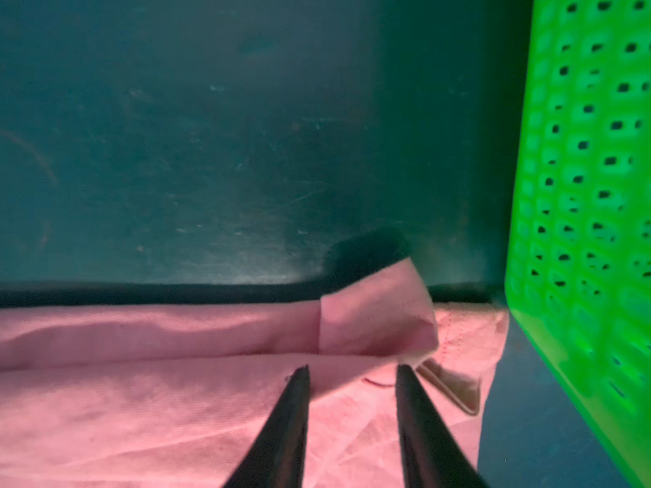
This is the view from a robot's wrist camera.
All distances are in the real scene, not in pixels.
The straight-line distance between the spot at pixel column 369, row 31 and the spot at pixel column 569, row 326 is 11.3 centimeters.
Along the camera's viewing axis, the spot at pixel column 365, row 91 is 10.0 centimeters out.
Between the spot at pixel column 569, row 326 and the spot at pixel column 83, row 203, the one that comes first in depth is the spot at pixel column 569, row 326.
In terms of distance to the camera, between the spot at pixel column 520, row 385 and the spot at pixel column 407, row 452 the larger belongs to the spot at pixel column 520, row 385.
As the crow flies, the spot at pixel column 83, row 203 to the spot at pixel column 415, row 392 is 13.2 centimeters.
